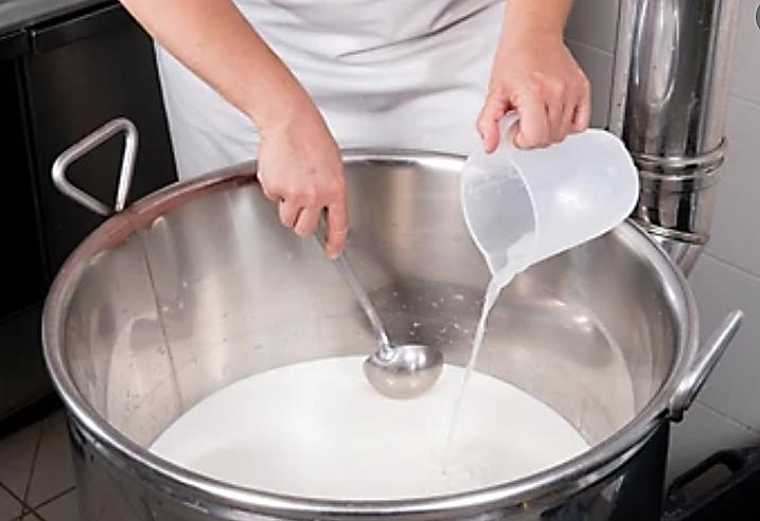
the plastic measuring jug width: 13 cm.
